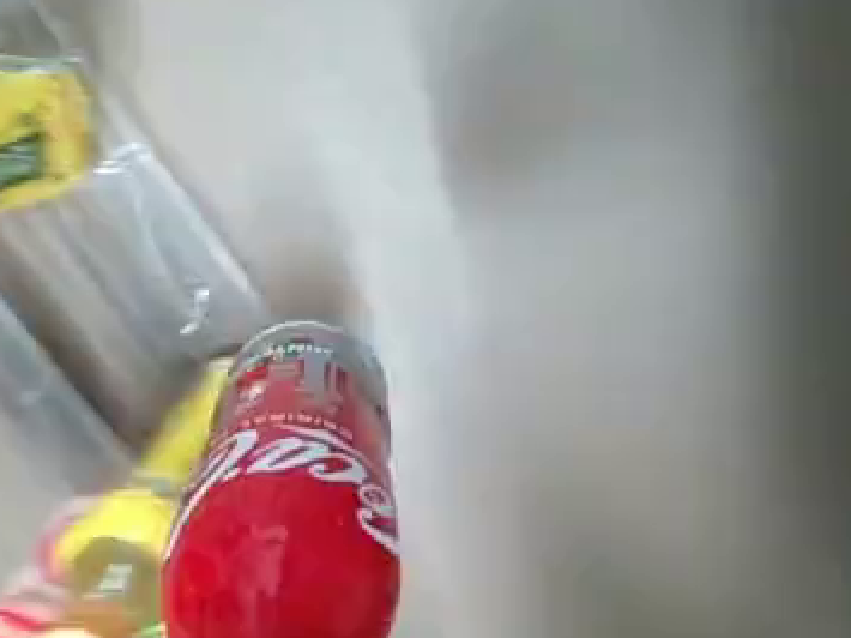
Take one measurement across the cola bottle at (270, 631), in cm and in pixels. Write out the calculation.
Physical size ≈ 4.2 cm
Endpoints: (165, 630), (388, 633)
Size in the image = √((388 − 165)² + (633 − 630)²) = 223 px
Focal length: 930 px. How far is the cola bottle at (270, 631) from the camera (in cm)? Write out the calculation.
Distance from the camera = focal length × physical size ÷ size in the image = 930 × 4.2 ÷ 223 = 17.5 cm
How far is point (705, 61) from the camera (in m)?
0.381
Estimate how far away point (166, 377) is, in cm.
51.8
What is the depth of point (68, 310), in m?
0.514
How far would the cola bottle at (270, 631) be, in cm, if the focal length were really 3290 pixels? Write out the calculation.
Distance from the camera = focal length × physical size ÷ size in the image = 3290 × 4.2 ÷ 223 = 62.0 cm
